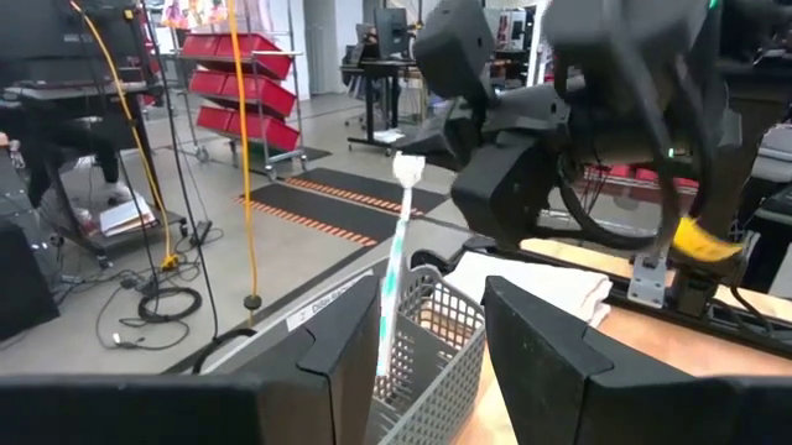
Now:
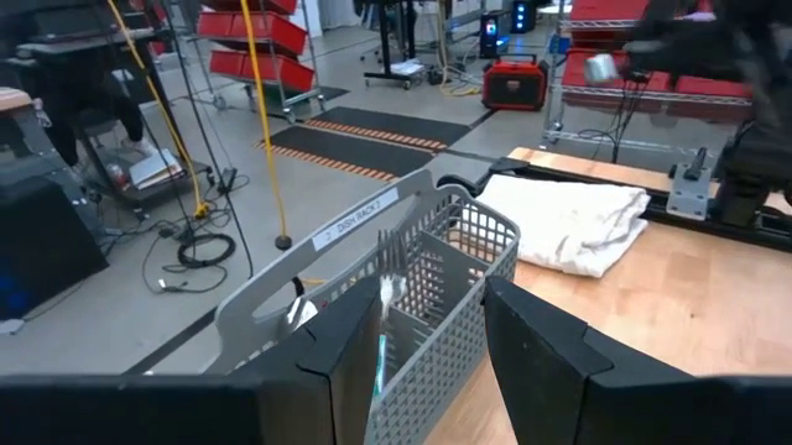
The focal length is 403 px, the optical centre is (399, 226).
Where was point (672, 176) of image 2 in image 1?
[632, 263]
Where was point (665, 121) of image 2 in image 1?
[627, 203]
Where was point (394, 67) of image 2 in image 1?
[376, 134]
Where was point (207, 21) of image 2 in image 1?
[200, 79]
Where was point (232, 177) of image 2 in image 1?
[206, 230]
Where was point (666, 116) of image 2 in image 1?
[628, 199]
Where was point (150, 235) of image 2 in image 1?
[111, 285]
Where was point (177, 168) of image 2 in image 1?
[150, 217]
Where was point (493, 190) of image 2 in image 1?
[465, 268]
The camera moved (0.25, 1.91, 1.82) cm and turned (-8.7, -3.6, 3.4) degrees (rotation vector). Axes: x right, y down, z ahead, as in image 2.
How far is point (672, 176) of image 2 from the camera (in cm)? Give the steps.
Match in image 1: (632, 263)
Lens distortion: small
Corrected for the turn = (632, 263) rotated by (8.7, 3.6, -3.4) degrees = (667, 187)
Disparity in y = 187 - 176 = 11 px
Pixels from centre = 187 - 226 = -39 px
Depth = (focal length · move down - pixels from centre · move ahead) / disparity = (403 · 1.91 - (-39) · 1.82) / 11 = (769.73 - (-70.98)) / 11 = 840.71 / 11 = 76.4 cm
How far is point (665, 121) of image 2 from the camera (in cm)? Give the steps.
Match in image 1: (627, 203)
Lens distortion: small
Corrected for the turn = (627, 203) rotated by (8.7, 3.6, -3.4) degrees = (664, 123)
Disparity in y = 123 - 121 = 2 px, too small to triangulate
Depth by eye ≈ 271.9 cm
